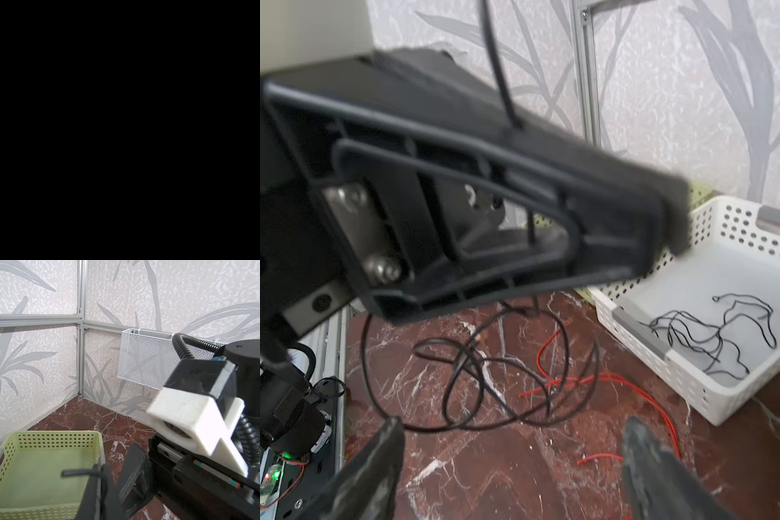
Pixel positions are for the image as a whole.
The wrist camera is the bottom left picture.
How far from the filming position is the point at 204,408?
2.96 inches

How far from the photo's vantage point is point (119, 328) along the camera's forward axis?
632 mm

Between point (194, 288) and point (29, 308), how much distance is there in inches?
22.27

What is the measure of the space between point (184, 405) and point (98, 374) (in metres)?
0.742

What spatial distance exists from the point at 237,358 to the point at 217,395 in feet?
0.300

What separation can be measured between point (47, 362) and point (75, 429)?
301 millimetres

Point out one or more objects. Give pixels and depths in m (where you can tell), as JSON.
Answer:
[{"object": "tilted green basket", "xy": [51, 438], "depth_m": 0.446}, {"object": "black cable", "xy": [76, 472]}]

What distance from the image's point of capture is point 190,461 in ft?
0.439

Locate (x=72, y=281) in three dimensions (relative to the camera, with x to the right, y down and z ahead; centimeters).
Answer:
(-24.9, -43.7, 58.8)

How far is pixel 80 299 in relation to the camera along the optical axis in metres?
0.646

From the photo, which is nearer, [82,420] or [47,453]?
[47,453]

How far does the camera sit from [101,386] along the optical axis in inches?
32.00

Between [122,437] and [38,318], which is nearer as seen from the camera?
[38,318]

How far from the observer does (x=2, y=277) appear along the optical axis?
348 mm

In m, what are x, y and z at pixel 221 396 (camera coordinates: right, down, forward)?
(0.043, 0.003, 0.081)

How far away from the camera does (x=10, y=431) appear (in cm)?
49.2

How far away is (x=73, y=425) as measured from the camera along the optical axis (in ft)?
1.956

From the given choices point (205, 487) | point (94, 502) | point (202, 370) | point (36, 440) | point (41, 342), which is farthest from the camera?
point (41, 342)
